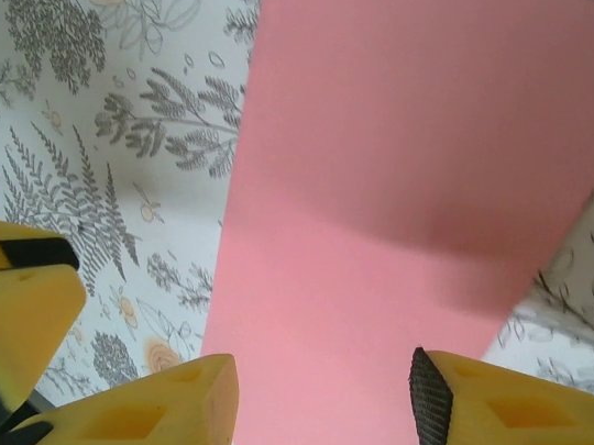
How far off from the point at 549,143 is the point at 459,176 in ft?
0.069

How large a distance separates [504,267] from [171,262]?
13.8 centimetres

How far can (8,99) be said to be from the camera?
0.239 metres

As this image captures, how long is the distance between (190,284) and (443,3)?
14.4 cm

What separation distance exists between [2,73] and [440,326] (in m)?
0.253

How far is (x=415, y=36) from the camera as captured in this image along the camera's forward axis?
3.81 inches

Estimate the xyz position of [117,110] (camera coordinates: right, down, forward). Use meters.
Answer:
(-0.074, -0.046, 0.179)

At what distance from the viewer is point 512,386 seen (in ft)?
0.232

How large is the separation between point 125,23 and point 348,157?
0.103m

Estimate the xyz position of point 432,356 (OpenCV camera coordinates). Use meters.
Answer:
(0.027, 0.026, 0.084)

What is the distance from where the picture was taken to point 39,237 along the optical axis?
0.161 meters

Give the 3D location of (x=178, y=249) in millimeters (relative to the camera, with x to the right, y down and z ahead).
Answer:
(-50, 11, 185)

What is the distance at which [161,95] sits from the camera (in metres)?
0.159

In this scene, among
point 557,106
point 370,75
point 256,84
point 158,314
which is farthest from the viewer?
point 158,314

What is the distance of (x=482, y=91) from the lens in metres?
0.092

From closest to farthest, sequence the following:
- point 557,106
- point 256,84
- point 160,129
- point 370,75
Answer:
1. point 557,106
2. point 370,75
3. point 256,84
4. point 160,129

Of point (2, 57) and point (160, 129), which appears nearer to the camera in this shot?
point (160, 129)

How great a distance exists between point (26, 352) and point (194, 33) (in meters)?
0.109

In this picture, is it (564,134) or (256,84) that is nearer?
(564,134)

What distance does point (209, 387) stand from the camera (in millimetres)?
75

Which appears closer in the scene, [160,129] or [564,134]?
[564,134]

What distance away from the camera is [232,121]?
14.1cm

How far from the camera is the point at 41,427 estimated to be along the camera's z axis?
0.213 ft
